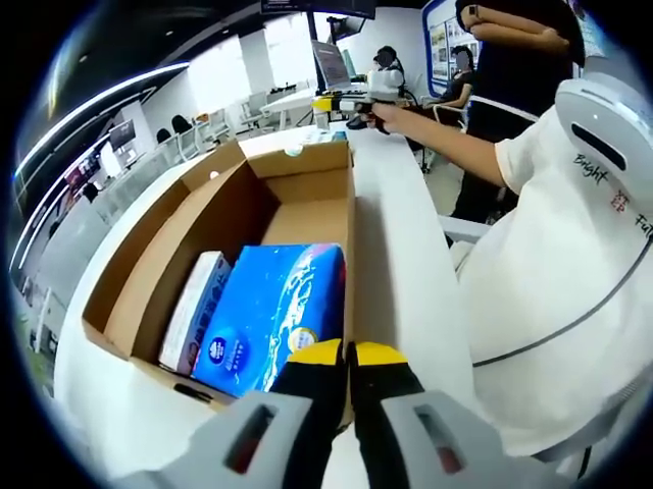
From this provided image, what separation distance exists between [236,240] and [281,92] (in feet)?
14.609

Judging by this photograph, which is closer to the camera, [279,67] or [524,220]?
[524,220]

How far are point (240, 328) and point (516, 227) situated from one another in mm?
295

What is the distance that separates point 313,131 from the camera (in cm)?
62.3

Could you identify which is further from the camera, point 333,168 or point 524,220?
point 333,168

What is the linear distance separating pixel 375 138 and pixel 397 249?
402 mm

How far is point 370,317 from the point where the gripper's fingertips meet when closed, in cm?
7.7

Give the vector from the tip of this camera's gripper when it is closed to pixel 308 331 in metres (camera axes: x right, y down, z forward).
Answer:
(-0.018, 0.004, 0.006)

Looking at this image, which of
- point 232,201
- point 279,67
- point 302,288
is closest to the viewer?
point 302,288

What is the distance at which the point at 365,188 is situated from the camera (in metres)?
0.343

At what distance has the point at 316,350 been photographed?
0.095m

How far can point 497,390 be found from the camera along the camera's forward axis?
0.125 m

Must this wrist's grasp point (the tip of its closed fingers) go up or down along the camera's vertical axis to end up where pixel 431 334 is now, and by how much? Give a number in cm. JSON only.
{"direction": "down", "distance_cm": 2.8}

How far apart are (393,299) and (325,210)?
16.5cm

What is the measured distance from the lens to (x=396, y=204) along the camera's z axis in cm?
30.4

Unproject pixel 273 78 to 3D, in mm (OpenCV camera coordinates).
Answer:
(-1376, -3458, 3234)

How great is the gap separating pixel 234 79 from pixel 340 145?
4.927 m

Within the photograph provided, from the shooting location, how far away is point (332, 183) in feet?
1.002

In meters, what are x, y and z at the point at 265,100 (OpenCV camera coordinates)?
(-1.505, -2.947, 3.363)

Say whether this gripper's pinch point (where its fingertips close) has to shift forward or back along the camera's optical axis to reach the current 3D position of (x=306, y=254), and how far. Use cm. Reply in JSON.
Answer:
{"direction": "forward", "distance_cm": 5.2}

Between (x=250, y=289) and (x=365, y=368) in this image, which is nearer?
(x=365, y=368)

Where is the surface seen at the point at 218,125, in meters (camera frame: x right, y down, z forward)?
(-2.428, -2.426, 3.257)

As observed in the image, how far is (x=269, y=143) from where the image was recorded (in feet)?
2.078

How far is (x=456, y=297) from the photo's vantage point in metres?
0.191

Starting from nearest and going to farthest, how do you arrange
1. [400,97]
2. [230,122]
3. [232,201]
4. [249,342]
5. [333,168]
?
1. [249,342]
2. [232,201]
3. [333,168]
4. [400,97]
5. [230,122]

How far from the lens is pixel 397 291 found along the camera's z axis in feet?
0.682

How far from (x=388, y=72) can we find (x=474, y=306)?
1.440 ft
